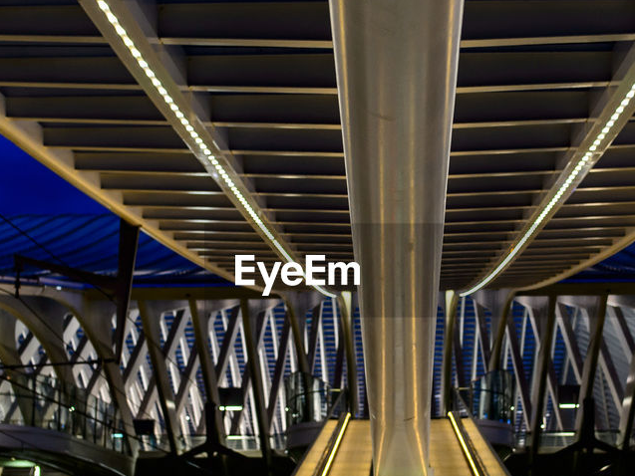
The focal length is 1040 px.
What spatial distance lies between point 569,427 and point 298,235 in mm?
40467

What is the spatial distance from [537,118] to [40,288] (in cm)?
2399

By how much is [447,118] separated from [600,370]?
76.3 m

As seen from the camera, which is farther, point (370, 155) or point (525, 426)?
point (525, 426)

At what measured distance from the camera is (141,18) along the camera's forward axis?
9.24 meters

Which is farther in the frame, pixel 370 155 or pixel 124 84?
pixel 124 84

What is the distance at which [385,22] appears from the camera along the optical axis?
4478 millimetres

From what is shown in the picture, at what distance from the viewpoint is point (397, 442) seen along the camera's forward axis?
1119 cm

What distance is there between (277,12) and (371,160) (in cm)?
432

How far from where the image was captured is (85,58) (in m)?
11.2

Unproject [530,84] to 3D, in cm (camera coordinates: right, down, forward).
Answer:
(220, -159, 1063)

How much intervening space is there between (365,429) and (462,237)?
294 inches

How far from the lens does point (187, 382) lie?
175 ft

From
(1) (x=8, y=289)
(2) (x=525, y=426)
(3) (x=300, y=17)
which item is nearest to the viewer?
(3) (x=300, y=17)

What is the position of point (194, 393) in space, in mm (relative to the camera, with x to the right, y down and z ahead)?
(-8569, 10969, 73368)

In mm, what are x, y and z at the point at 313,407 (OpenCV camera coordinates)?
(-118, 5319, 32391)

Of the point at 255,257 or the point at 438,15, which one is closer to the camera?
the point at 438,15

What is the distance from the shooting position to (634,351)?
38616 mm

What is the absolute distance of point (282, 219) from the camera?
54.4 ft

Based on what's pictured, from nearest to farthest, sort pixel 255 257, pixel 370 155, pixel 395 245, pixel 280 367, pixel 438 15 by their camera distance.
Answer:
pixel 438 15 < pixel 370 155 < pixel 395 245 < pixel 255 257 < pixel 280 367

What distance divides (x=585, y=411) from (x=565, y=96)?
2487cm

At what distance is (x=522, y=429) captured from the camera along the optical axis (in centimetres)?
6909

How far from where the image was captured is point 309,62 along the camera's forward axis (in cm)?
1099
